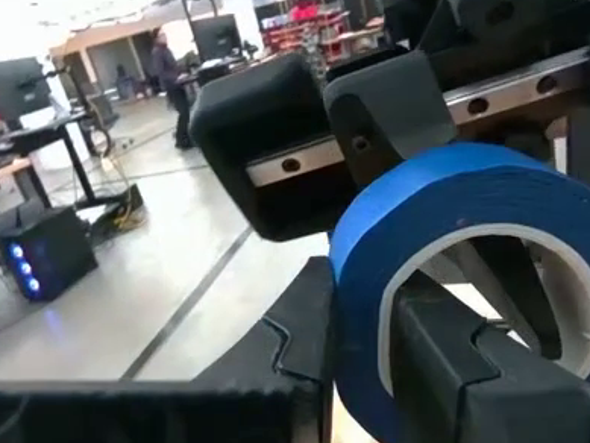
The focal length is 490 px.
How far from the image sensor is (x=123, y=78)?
4994 mm

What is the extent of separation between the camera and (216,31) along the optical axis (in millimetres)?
4982

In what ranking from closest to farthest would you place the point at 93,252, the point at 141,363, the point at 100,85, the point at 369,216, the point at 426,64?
the point at 369,216 → the point at 426,64 → the point at 141,363 → the point at 93,252 → the point at 100,85

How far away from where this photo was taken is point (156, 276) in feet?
10.532

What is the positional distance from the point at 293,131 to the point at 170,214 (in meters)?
4.400

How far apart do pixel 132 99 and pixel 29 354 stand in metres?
3.078

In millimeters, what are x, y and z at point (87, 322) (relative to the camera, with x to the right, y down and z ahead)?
(-1186, 575, 2866)

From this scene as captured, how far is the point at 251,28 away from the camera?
4.999 m

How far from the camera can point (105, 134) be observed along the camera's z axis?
4910mm

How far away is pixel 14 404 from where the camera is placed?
0.036 metres

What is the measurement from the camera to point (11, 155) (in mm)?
3654

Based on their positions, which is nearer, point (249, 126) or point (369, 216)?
point (369, 216)

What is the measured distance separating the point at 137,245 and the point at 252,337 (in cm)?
399.7

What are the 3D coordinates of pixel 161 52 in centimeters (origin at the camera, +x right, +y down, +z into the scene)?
(-136.6, -173.7, 502.9)

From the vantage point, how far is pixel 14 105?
144.24 inches

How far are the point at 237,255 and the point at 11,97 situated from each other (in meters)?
2.102

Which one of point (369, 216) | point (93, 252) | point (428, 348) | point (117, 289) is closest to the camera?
point (428, 348)

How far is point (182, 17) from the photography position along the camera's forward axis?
16.401ft

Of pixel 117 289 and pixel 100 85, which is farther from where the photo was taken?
pixel 100 85

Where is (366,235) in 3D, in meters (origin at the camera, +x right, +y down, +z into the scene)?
(0.013, 0.003, 0.087)

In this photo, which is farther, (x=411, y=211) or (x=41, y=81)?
(x=41, y=81)

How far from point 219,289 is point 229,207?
1391 millimetres

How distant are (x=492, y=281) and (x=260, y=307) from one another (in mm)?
2487
